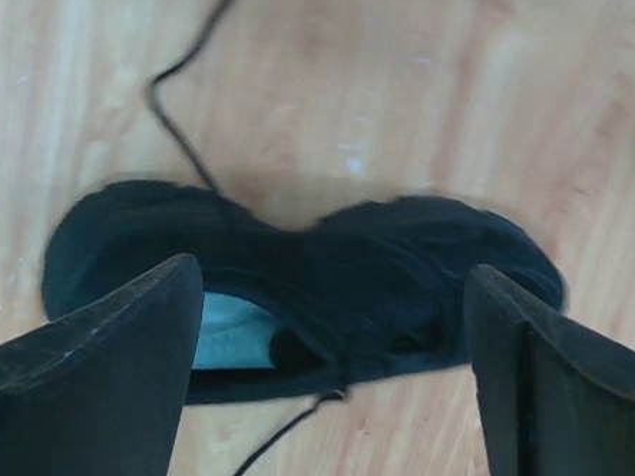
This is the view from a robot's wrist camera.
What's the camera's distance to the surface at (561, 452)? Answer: Roughly 2.8 inches from the viewpoint.
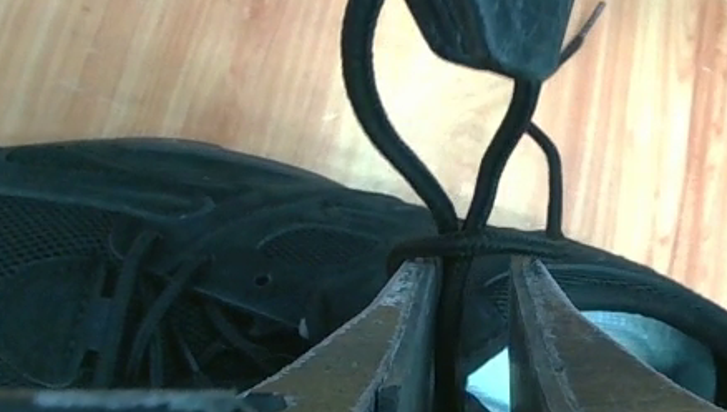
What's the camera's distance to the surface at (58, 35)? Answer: Roughly 10.3 inches from the viewpoint.
